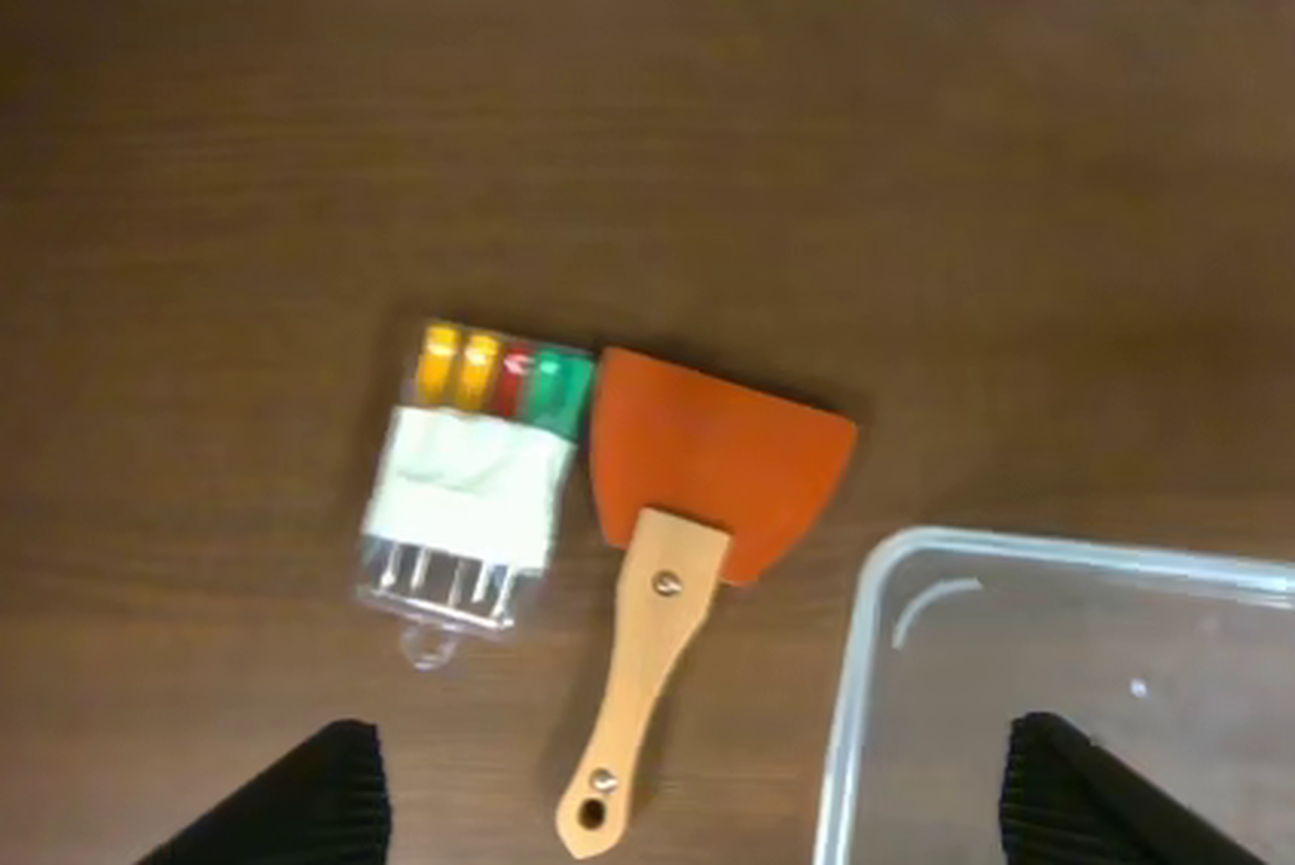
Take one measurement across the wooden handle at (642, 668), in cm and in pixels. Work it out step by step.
Actual size ~ 12.8 cm
Endpoints: (589, 858), (685, 520)
Size in the image = sqrt((685 - 589)**2 + (858 - 520)**2) = 351 px
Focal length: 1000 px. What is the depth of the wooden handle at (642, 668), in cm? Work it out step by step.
Distance = focal length * actual size / size in the image = 1000 * 12.8 / 351 = 36.5 cm
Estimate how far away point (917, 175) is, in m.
0.385
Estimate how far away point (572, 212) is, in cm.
39.8
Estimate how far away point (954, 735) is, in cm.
36.5
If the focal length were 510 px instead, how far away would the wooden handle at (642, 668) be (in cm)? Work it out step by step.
Distance = focal length * actual size / size in the image = 510 * 12.8 / 351 = 18.6 cm
